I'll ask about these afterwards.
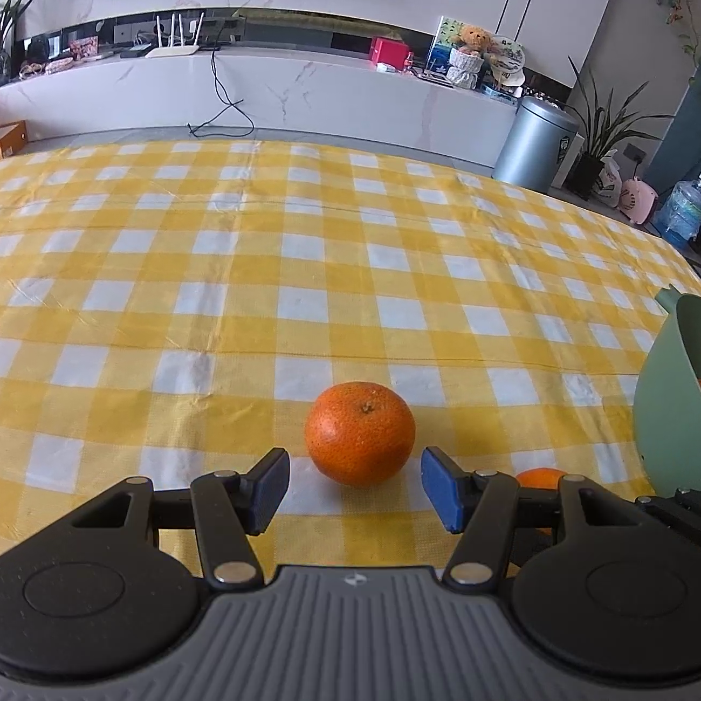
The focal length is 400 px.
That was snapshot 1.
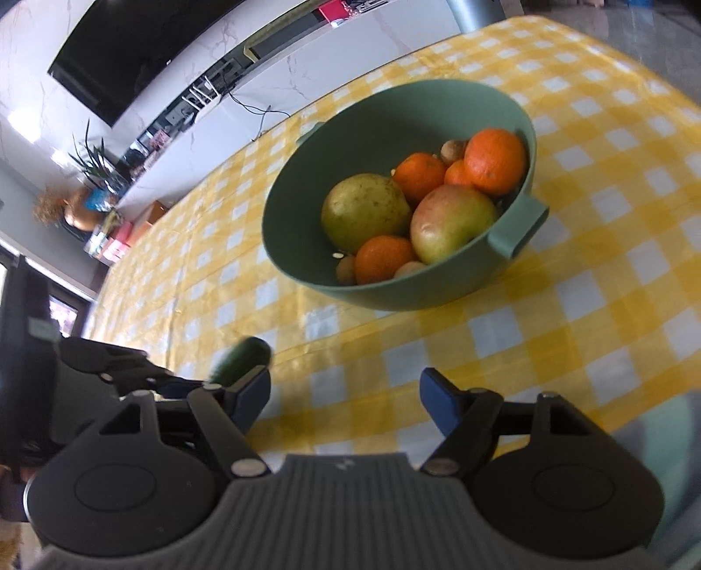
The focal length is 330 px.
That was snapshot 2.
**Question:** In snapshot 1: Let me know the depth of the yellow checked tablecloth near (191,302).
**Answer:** About 22.6 centimetres from the camera.

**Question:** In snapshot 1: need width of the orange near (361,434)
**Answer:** Close to 4.7 centimetres.

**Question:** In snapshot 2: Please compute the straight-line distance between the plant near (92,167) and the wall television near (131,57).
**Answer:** Approximately 88.8 centimetres.

